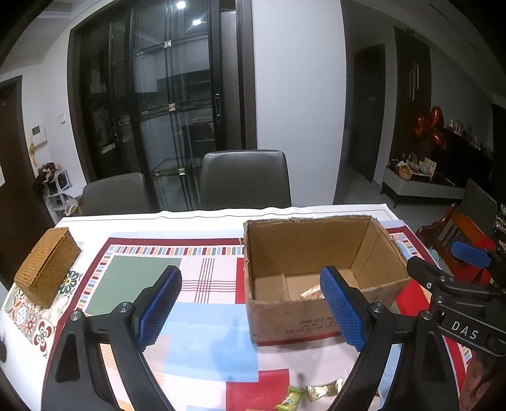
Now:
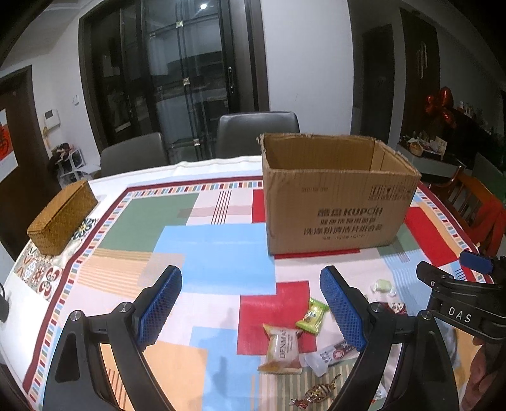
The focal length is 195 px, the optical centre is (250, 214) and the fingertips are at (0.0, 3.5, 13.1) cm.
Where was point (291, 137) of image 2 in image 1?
[278, 222]
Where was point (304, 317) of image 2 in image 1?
[283, 402]
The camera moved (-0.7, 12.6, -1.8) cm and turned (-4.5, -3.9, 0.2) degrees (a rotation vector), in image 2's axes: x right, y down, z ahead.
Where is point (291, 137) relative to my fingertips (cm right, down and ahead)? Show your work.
Same point in image 1: (278, 222)
Lens distortion: too large to triangulate
Depth by eye ≈ 31.9 cm
Right of the camera ≈ 7.1 cm
Down from the camera ≈ -13.6 cm
Offset = (right, down, depth) - fingertips = (7.1, -13.6, 31.9) - (0.0, 3.5, 13.1) = (7.1, -17.1, 18.8) cm
If I closed now, would that point be between the fingertips? no
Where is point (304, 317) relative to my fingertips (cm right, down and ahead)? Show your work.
Same point in image 1: (283, 402)
Lens distortion: too large to triangulate
Depth by eye ≈ 21.0 cm
Right of the camera ≈ 6.7 cm
Down from the camera ≈ 12.7 cm
Offset = (right, down, depth) - fingertips = (6.7, 12.7, 21.0) - (0.0, 3.5, 13.1) = (6.7, 9.2, 7.9) cm
If I closed now, would that point be between the fingertips? no
